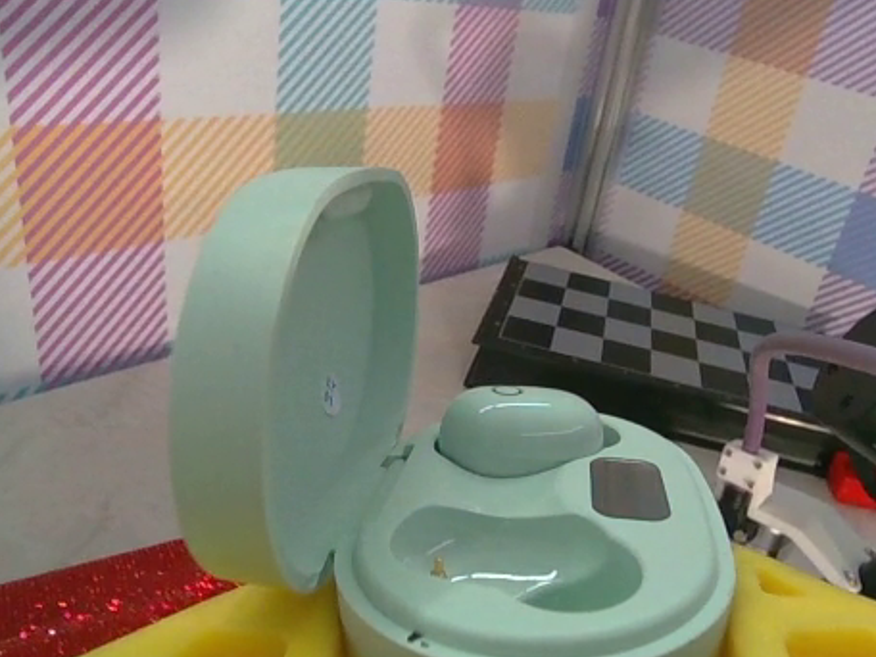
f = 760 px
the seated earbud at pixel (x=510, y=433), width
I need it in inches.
about 0.4in
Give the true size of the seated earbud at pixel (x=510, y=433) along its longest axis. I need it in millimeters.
about 20mm
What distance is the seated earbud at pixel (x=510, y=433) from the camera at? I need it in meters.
about 0.089m
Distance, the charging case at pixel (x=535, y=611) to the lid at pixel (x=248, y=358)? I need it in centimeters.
about 3.1cm
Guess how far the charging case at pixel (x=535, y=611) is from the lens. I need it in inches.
about 2.5in
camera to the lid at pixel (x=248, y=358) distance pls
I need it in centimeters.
about 5.6cm
